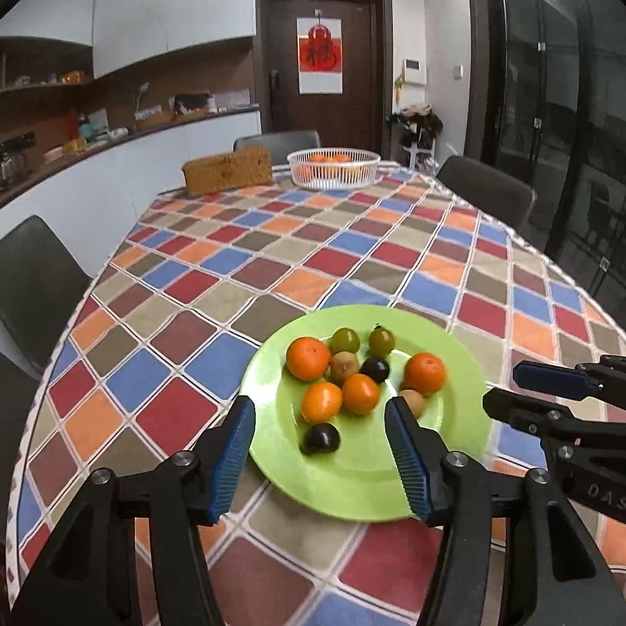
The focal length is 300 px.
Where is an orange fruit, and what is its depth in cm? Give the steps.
Location: (308, 355)
Edge pixels: (287, 348), (327, 368)
Apparent size = sqrt((327 - 287)^2 + (368 - 348)^2) = 45 px
Actual size: about 3.9 cm
Distance from the camera = focal length * actual size / apparent size = 300 * 3.9 / 45 = 26.0 cm
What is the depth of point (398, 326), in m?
0.306
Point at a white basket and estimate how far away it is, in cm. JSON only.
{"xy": [359, 172], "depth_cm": 72.1}
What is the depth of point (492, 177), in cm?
60.5
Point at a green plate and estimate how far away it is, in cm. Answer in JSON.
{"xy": [356, 481], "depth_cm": 19.5}
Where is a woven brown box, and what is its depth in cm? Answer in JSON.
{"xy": [241, 168], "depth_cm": 72.7}
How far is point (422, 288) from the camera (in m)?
0.384
